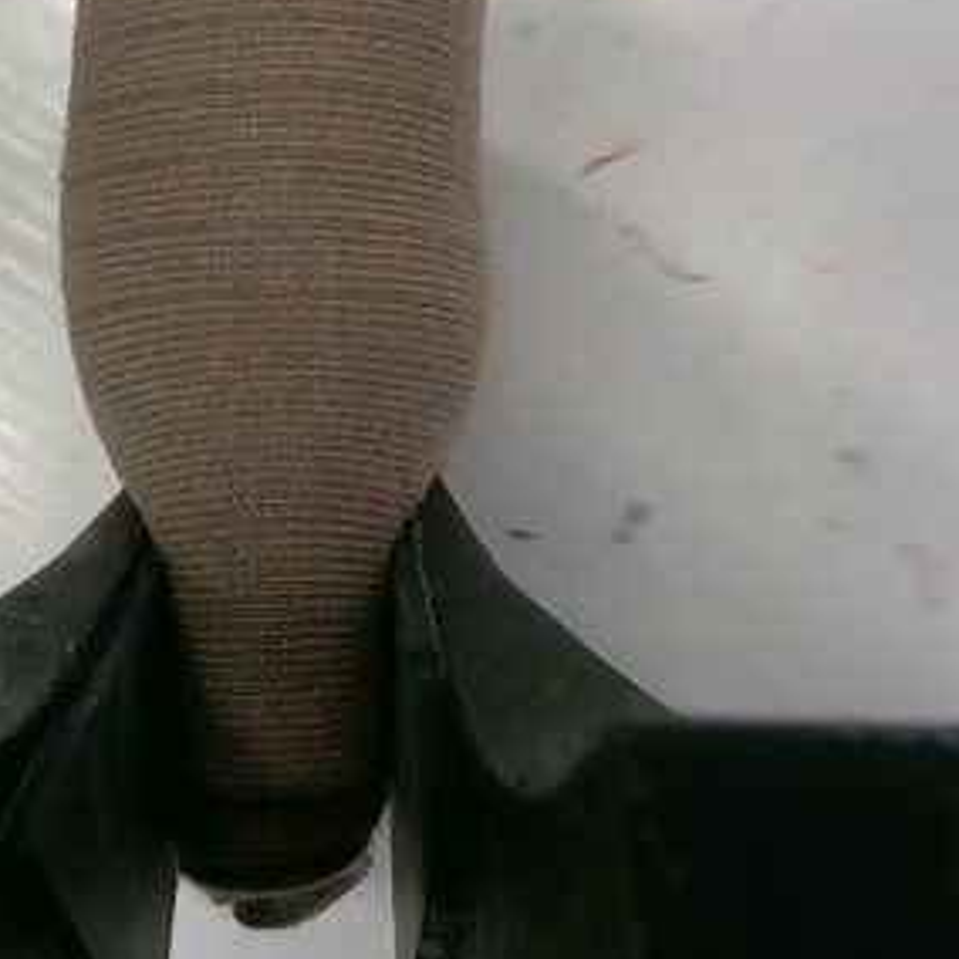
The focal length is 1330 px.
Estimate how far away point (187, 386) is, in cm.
11.2
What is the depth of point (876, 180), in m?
0.188
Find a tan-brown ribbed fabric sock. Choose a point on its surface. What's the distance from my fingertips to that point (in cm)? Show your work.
Where the fingertips would meet: pixel (294, 486), depth ~ 14.9 cm
Tan-brown ribbed fabric sock: pixel (271, 244), depth ~ 11.1 cm
Forward = object depth - fingertip depth = 11.1 - 14.9 = -3.8 cm
Right of the fingertips ~ -0.1 cm
Down from the fingertips ~ -2.5 cm
Distance = sqrt(forward**2 + right**2 + down**2) = sqrt((-3.8)**2 + (-0.1)**2 + (-2.5)**2) = 4.5 cm
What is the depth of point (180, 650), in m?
0.089
